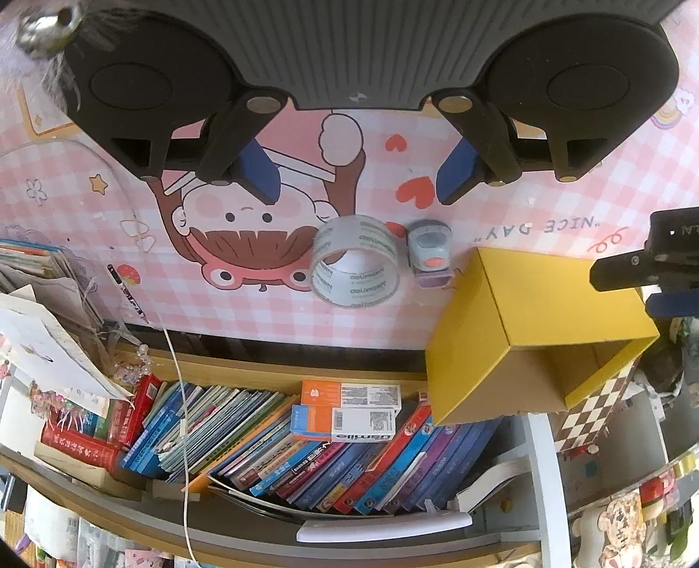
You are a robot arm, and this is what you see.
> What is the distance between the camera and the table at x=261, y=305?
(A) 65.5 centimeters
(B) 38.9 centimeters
B
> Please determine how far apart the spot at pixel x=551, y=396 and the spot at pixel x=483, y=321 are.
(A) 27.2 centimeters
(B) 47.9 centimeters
A
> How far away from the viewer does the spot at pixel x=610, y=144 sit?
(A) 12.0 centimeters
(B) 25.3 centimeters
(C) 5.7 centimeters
C
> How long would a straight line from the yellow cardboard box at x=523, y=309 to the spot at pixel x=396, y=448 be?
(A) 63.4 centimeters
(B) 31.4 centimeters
B
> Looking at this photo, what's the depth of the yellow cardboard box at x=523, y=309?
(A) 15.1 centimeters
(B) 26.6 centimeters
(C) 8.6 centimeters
B
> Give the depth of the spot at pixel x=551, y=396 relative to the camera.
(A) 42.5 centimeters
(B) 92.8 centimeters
A
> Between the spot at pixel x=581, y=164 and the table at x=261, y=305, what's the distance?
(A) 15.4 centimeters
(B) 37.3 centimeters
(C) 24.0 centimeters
B
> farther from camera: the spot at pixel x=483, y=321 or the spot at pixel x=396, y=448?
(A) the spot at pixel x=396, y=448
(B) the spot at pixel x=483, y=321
A
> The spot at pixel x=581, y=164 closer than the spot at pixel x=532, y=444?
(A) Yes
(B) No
A
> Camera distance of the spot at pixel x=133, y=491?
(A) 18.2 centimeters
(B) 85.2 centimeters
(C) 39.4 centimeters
C
